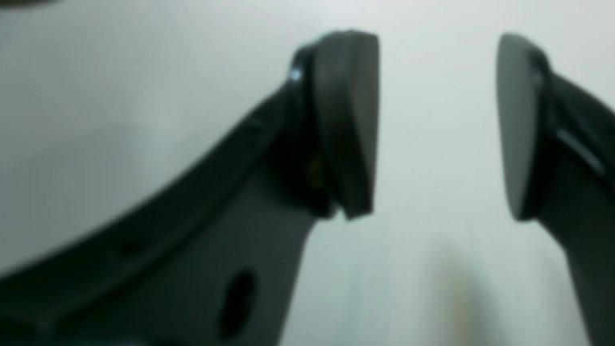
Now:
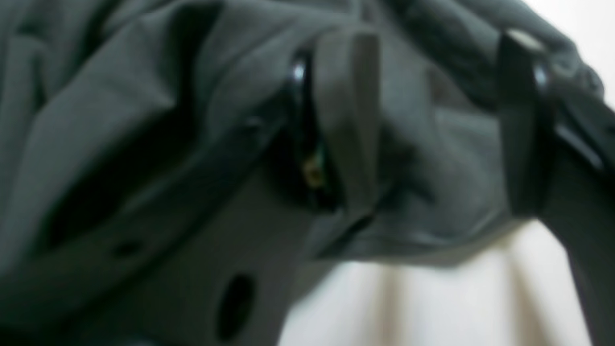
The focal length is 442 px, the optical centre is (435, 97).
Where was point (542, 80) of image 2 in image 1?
on the gripper
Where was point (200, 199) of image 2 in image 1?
on the gripper
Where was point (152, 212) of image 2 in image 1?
on the gripper
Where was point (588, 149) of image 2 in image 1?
on the gripper
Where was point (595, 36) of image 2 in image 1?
out of view
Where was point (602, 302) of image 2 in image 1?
on the gripper
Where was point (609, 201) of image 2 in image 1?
on the gripper
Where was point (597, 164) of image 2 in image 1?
on the gripper
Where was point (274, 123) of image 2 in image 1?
on the gripper
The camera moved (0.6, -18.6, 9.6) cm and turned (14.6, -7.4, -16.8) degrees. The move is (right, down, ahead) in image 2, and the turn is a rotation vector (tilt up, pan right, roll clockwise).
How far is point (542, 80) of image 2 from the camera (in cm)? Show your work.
In image 1: it moves with the camera, so can't triangulate
Depth ≈ 8.8 cm
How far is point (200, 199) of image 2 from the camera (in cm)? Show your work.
In image 1: it moves with the camera, so can't triangulate
Depth ≈ 6.4 cm
